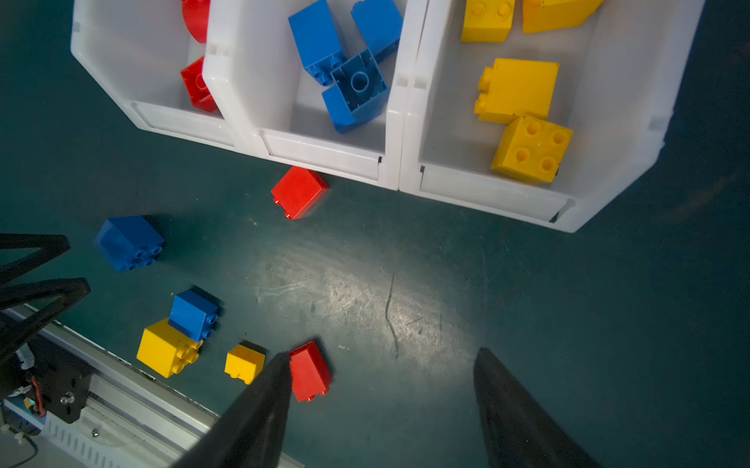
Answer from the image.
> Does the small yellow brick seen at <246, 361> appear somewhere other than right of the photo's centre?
yes
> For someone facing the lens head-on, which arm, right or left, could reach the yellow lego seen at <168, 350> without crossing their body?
right
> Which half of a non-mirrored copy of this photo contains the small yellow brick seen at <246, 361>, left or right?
left
